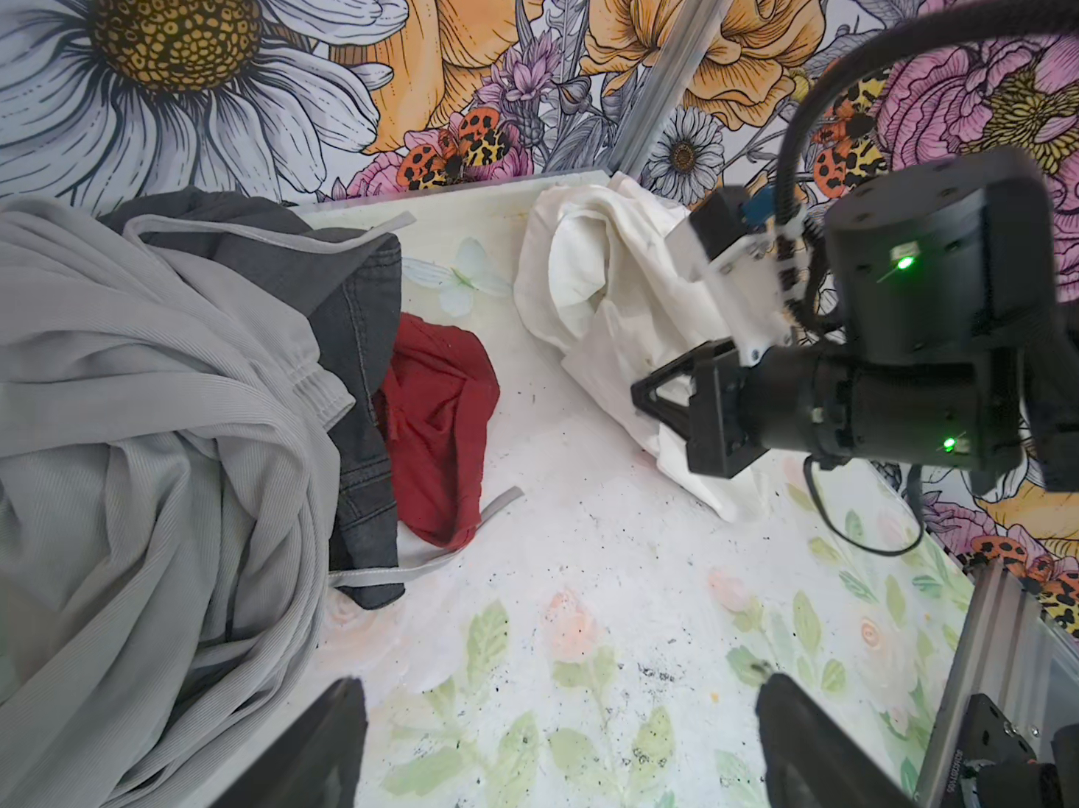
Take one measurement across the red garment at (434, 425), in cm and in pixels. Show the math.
Physical size ≈ 15.9 cm
Edges: (418, 535), (449, 327)
Size in pixels = sqrt((449 - 418)^2 + (535 - 327)^2) = 210 px
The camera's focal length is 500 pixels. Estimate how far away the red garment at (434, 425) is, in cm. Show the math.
Depth = focal length * physical size / size in pixels = 500 * 15.9 / 210 = 37.9 cm
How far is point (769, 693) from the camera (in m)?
0.093
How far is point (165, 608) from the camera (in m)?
0.196
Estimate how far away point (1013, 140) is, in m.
0.489
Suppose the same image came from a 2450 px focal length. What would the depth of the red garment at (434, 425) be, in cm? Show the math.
Depth = focal length * physical size / size in pixels = 2450 * 15.9 / 210 = 185.5 cm
